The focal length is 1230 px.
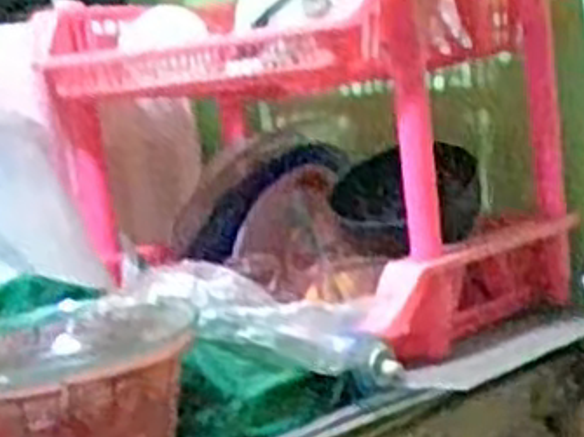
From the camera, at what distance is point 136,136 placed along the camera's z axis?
137.9cm

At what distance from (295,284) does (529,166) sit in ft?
0.914

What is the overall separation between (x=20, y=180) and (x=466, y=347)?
1.513 feet

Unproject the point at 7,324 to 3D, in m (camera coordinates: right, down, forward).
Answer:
(-0.205, 0.077, 0.910)

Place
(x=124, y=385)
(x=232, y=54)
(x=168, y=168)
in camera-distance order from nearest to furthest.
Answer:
(x=124, y=385), (x=232, y=54), (x=168, y=168)

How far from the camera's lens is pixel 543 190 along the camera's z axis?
1228mm

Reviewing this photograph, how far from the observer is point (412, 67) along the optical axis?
1051mm

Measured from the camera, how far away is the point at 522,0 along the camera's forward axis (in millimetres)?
1205

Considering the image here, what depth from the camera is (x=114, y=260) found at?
1266 mm

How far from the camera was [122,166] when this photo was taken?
1.370 m

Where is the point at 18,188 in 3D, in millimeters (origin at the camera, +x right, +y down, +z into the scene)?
(-263, -28, 1219)

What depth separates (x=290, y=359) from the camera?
934mm

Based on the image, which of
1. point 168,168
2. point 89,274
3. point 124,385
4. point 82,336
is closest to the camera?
point 124,385

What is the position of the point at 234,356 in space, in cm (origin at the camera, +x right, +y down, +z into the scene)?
(-4.2, 10.2, 90.9)

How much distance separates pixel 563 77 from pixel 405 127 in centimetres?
26.6

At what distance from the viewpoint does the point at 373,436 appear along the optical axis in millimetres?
965

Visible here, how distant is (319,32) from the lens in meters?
1.028

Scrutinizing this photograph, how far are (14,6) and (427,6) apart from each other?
490mm

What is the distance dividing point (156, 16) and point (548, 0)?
0.384m

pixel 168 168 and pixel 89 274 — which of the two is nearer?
pixel 89 274

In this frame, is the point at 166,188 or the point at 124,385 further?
the point at 166,188

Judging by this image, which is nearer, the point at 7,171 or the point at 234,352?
the point at 234,352

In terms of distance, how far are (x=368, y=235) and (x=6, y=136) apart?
35.9 cm
